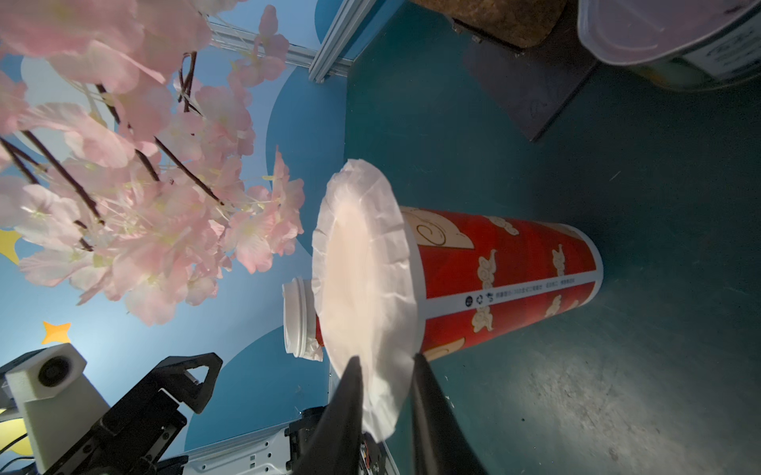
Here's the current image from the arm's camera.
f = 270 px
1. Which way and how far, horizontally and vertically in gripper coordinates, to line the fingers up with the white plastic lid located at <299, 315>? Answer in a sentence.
Aligning the claw with the white plastic lid located at <299, 315> in the end effector's frame takes 9.1 cm to the left and 12.8 cm down.
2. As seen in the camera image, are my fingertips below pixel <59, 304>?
Yes.
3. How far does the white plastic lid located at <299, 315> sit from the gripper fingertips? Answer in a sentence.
The straight-line distance between the gripper tips and the white plastic lid located at <299, 315> is 22.8 cm.
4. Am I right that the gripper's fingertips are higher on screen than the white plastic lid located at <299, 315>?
No.
